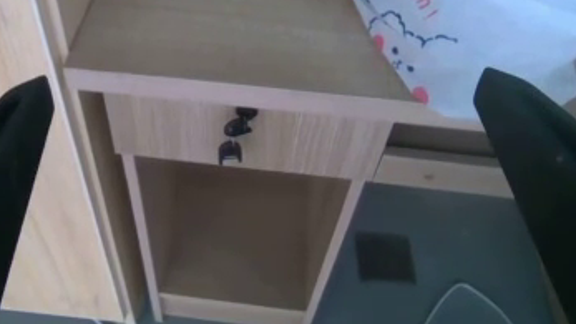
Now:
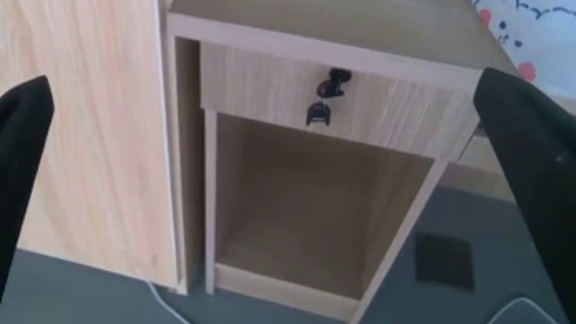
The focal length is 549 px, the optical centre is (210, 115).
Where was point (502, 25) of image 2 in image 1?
[394, 51]
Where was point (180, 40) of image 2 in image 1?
[82, 93]
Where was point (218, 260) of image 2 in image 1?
[161, 290]
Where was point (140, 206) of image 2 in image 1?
[71, 252]
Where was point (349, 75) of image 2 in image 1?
[255, 112]
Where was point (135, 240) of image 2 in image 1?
[72, 283]
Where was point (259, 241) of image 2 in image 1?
[201, 265]
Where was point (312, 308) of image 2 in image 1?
[261, 323]
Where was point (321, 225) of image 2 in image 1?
[261, 240]
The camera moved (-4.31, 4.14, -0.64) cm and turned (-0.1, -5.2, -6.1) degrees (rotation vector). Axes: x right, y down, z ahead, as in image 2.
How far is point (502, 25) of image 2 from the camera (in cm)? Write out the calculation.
In image 1: (394, 51)
Lens distortion: small
Corrected for the turn = (394, 51) rotated by (0.1, 5.2, 6.1) degrees = (457, 71)
Shift in y = 71 - 25 = 46 px
Pixels from centre = 71 - 115 = -44 px
Depth = (focal length × move down - pixels from centre × move ahead) / shift = (549 × 4.14 - (-44) × (-0.64)) / 46 = (2272.86 - 28.16) / 46 = 2244.7 / 46 = 48.8 cm
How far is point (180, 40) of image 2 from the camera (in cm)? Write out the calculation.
In image 1: (82, 93)
Lens distortion: small
Corrected for the turn = (82, 93) rotated by (0.1, 5.2, 6.1) degrees = (137, 82)
Shift in x = 137 - 180 = -43 px
Pixels from centre = 137 - 210 = -73 px
Depth = (focal length × move right - pixels from centre × move ahead) / shift = (549 × (-4.31) - (-73) × (-0.64)) / (-43) = (-2366.19 - 46.72) / (-43) = -2412.91 / (-43) = 56.1 cm
